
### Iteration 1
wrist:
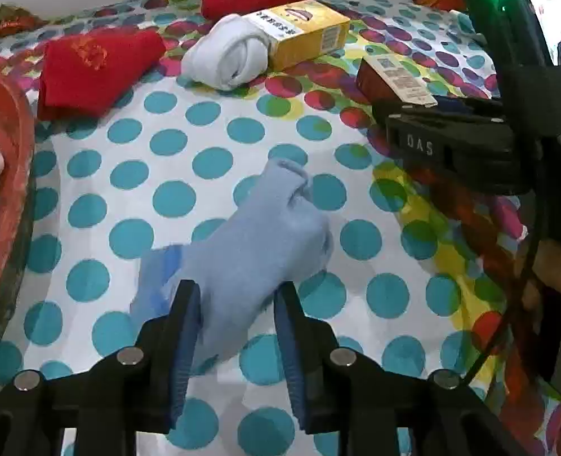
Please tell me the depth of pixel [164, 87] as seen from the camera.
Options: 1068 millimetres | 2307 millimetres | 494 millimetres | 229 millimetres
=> 229 millimetres
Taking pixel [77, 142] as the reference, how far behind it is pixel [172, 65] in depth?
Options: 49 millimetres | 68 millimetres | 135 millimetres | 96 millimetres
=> 49 millimetres

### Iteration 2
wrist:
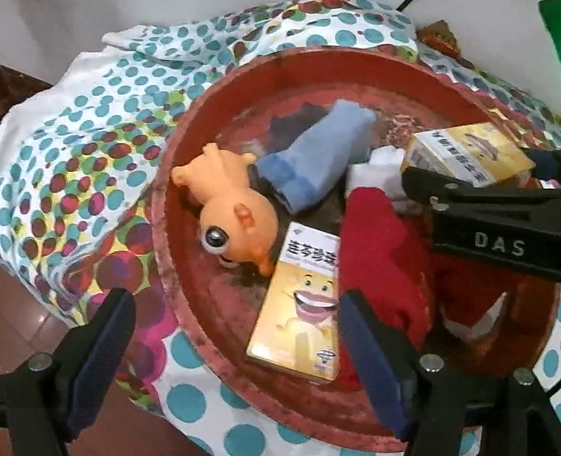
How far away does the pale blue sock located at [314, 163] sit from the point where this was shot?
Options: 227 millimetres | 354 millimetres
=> 227 millimetres
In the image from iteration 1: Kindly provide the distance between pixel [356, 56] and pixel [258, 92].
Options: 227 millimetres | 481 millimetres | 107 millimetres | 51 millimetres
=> 107 millimetres
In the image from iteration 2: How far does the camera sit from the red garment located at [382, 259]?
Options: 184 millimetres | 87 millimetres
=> 184 millimetres
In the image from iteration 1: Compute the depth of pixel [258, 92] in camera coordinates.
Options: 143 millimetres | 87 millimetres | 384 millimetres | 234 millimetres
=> 234 millimetres
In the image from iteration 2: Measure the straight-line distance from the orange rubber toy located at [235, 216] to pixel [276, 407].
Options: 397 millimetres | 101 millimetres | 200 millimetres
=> 101 millimetres
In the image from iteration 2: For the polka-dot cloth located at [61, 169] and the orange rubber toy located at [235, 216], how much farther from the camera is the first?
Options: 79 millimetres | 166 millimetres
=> 166 millimetres
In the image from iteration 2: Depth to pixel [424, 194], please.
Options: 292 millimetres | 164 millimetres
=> 164 millimetres
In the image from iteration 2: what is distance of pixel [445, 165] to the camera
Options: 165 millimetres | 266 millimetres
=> 165 millimetres
